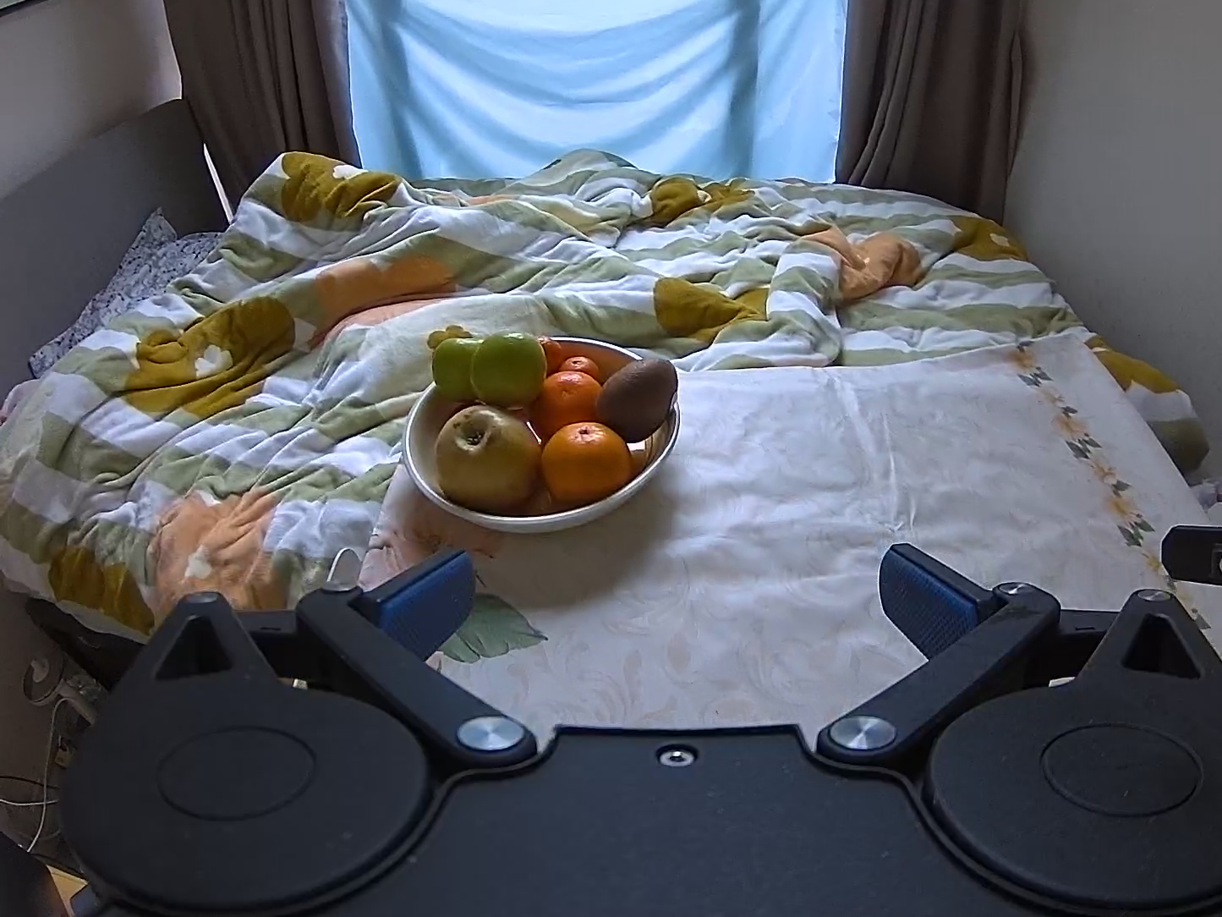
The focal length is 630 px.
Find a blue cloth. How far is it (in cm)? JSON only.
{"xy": [674, 56], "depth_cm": 138.5}
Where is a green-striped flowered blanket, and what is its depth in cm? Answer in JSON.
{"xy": [218, 442], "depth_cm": 69.0}
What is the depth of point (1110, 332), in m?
1.024
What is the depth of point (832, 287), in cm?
93.6
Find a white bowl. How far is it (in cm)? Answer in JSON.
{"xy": [415, 433], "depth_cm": 41.5}
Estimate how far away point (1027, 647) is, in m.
0.079
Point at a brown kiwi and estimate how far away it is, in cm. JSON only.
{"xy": [636, 395], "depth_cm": 40.3}
